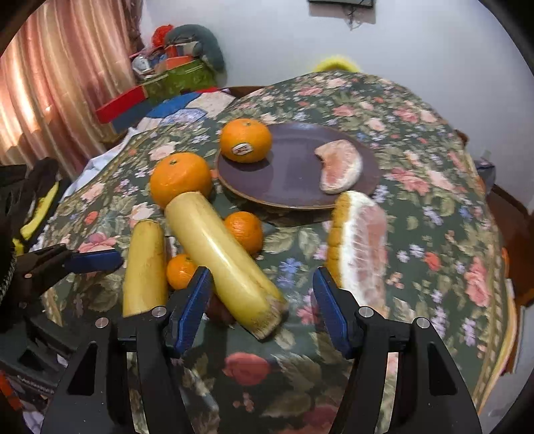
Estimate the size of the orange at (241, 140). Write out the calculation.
True span ≈ 6.0 cm
Edges: (219, 140), (272, 140)
Apparent span = 272 - 219 = 53 px
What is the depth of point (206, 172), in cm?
19.7
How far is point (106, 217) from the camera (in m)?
0.195
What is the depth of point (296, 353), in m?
0.115
